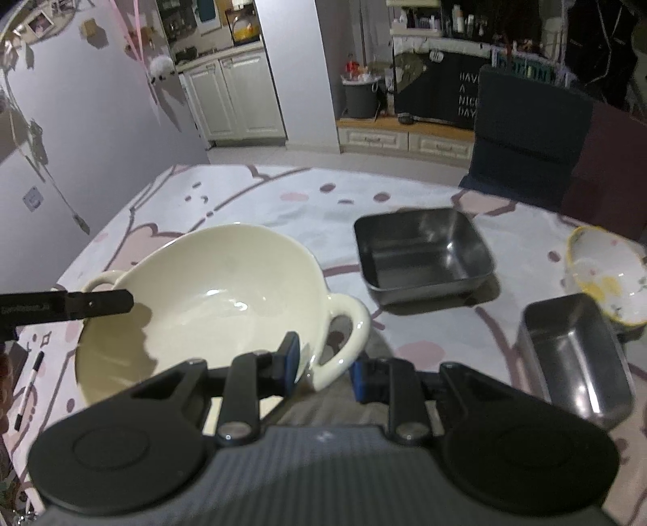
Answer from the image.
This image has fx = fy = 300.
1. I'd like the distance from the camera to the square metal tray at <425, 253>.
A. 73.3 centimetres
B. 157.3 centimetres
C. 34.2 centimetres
C
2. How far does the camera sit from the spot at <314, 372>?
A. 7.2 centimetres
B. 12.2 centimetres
B
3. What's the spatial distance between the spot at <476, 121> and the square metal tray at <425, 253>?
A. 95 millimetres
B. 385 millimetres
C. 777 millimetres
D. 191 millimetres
C
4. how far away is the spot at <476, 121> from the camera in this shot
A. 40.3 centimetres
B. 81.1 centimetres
B
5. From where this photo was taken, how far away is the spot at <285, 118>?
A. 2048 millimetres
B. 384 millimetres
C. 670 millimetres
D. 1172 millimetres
A
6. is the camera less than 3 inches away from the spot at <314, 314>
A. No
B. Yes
A
